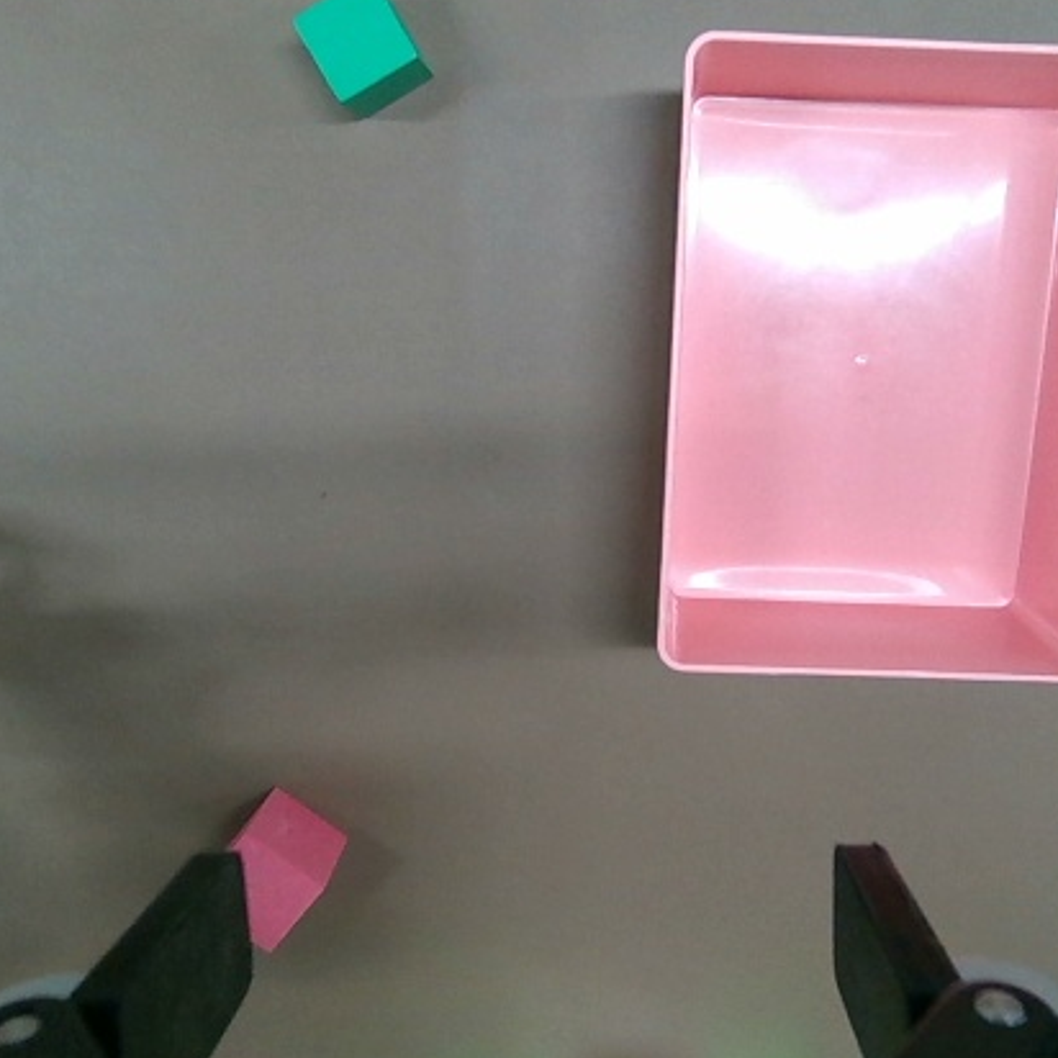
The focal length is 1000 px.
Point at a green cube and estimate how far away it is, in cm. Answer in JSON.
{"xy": [358, 39], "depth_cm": 51.2}
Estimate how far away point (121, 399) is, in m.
0.603
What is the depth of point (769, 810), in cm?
65.8
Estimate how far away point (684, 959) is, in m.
0.682
